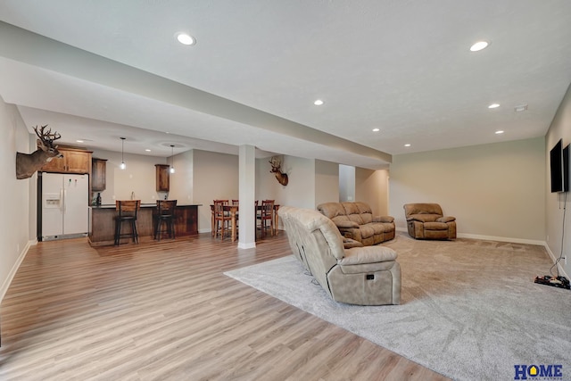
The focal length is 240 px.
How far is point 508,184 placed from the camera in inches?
251

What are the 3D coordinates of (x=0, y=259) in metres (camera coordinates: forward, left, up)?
(3.01, 3.52, -0.85)

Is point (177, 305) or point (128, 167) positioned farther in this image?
point (128, 167)

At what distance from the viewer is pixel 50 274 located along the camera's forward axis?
3.82m

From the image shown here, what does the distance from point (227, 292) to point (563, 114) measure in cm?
546

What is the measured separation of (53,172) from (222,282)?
6494 mm

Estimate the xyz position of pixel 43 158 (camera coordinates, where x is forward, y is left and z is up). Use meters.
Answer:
(3.84, 3.82, 0.51)

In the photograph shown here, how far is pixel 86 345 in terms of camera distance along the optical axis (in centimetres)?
204

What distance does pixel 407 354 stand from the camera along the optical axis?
192 cm

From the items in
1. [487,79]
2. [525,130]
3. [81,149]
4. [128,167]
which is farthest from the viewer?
[128,167]

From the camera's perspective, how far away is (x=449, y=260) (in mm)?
4637

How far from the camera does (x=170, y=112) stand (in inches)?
134

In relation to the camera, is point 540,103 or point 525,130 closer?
point 540,103

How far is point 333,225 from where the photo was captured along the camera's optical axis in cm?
270

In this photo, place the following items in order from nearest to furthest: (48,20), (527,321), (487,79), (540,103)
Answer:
1. (48,20)
2. (527,321)
3. (487,79)
4. (540,103)

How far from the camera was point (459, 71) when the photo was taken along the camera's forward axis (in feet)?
9.26

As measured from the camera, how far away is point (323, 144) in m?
5.68

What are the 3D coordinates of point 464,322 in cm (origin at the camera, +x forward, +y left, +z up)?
(238, -175, -129)

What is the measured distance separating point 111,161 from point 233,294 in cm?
782

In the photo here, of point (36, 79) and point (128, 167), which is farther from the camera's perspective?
point (128, 167)

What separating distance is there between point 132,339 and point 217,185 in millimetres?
6783

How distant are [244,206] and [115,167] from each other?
572 centimetres

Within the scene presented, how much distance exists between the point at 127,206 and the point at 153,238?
4.06 feet
